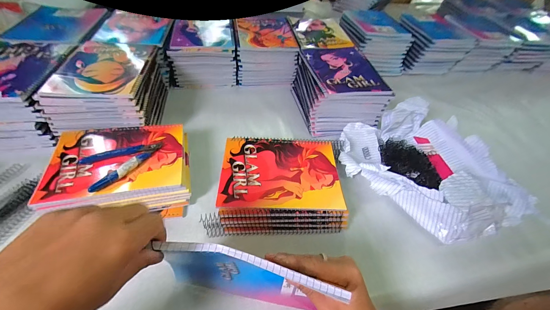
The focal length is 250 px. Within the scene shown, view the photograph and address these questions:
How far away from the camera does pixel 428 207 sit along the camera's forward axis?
39.8cm

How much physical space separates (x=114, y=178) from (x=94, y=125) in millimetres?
150

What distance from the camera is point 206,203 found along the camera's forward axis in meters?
0.424

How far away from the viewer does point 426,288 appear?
1.195 feet

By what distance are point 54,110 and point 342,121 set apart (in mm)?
533

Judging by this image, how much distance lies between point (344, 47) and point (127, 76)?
49.8 cm

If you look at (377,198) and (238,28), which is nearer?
(377,198)

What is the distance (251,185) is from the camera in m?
0.391

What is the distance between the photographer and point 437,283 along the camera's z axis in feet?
1.220

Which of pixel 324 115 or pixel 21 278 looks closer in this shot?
pixel 21 278

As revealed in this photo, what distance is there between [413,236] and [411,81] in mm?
578

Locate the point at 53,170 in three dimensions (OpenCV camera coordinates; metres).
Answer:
(-0.341, 0.024, 0.378)

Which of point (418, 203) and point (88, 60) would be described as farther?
point (88, 60)

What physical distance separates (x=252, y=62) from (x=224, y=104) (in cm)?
12.7

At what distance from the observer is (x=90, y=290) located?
0.507 feet

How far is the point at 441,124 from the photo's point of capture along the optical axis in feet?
1.737

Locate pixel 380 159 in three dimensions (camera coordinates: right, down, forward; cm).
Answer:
(21.0, 0.9, 48.8)

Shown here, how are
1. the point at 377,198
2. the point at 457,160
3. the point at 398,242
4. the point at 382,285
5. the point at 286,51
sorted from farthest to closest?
the point at 286,51 > the point at 457,160 > the point at 377,198 > the point at 398,242 > the point at 382,285

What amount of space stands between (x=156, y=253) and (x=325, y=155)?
313 mm

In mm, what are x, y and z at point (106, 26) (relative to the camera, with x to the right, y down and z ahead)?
(-403, -309, 588)

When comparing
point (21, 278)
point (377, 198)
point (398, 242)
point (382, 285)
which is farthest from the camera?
point (377, 198)

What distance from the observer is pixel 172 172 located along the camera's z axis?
1.286ft

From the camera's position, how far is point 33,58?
1.545 ft
